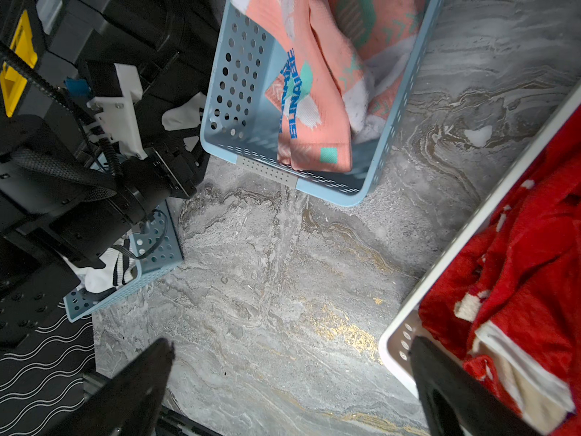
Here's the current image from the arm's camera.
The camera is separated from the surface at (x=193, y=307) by 437mm.
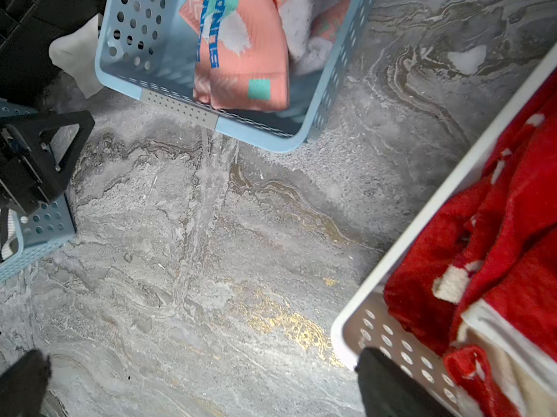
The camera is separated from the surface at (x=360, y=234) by 288mm.
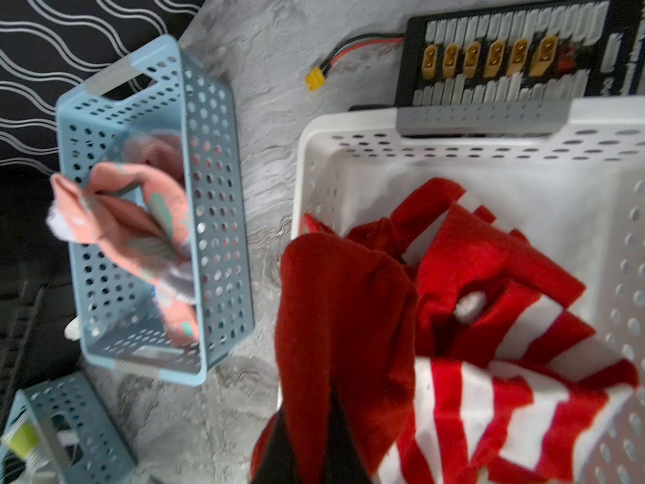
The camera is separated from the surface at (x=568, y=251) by 199mm.
